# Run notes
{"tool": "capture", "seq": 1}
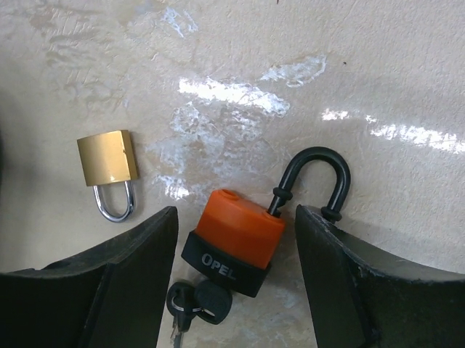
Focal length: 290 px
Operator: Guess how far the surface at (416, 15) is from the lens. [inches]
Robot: 5.0
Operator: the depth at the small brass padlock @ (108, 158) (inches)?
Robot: 6.8
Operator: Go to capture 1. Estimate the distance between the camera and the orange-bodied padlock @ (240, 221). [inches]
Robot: 5.5
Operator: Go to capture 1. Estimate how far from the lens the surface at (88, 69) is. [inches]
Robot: 7.3
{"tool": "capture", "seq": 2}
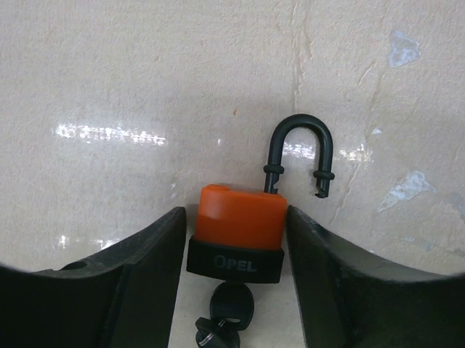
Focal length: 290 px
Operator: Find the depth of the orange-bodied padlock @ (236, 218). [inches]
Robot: 5.2
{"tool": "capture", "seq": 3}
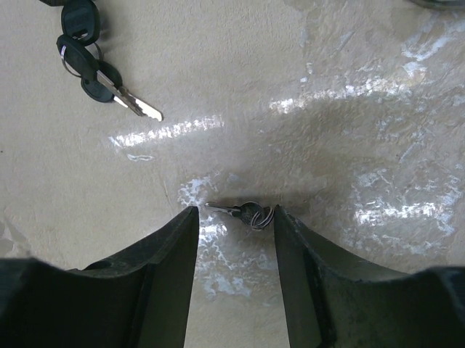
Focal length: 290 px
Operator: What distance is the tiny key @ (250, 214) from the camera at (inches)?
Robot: 6.1
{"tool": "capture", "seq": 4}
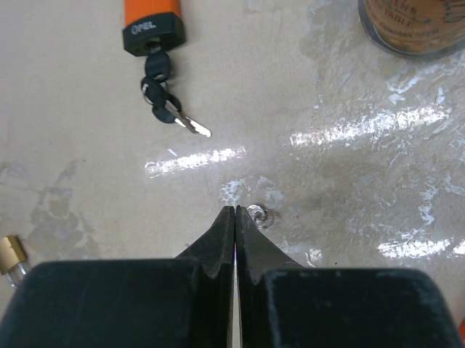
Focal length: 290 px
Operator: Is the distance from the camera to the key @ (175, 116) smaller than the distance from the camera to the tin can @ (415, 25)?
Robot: no
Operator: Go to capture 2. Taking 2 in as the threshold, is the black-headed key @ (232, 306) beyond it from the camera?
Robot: yes
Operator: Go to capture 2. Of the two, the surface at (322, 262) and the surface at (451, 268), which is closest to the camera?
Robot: surface at (322, 262)
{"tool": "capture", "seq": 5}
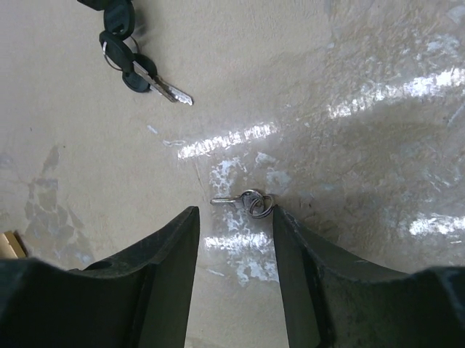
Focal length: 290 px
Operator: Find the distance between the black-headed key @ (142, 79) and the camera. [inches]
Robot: 6.8
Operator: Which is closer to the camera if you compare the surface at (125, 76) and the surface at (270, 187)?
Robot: surface at (270, 187)
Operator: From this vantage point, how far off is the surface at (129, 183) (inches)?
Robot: 7.9
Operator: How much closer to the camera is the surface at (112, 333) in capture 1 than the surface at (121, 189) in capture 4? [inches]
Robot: 6.9
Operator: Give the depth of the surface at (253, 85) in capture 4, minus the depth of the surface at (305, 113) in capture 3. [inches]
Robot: 2.5
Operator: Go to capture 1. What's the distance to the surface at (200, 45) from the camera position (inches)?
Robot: 6.3
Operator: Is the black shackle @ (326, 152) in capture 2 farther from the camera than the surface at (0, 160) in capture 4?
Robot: no
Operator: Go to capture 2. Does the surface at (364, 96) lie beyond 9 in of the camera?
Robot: no
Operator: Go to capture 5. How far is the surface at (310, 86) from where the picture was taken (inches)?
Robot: 5.3
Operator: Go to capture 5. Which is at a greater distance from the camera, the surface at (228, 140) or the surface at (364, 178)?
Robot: surface at (228, 140)
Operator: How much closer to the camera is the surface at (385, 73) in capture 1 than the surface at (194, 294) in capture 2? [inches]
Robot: 1.1
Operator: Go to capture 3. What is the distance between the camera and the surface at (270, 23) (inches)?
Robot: 5.4
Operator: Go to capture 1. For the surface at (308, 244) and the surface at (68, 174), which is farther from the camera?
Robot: surface at (68, 174)
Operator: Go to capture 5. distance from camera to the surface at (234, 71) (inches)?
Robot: 5.9
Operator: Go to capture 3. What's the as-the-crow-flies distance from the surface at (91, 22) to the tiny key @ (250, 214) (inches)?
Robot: 5.0
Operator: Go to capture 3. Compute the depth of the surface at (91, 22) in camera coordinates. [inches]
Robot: 5.6
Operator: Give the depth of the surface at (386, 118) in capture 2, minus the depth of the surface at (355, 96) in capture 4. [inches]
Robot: -1.3
